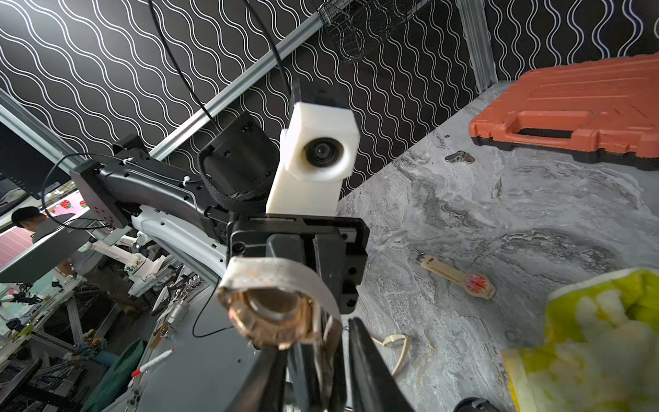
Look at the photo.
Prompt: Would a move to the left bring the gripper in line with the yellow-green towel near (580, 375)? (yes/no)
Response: No

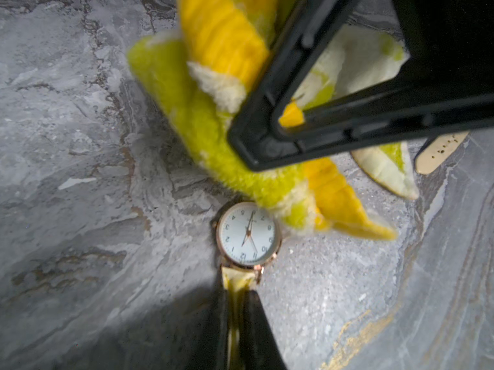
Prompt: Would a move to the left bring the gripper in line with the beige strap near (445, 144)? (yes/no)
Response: No

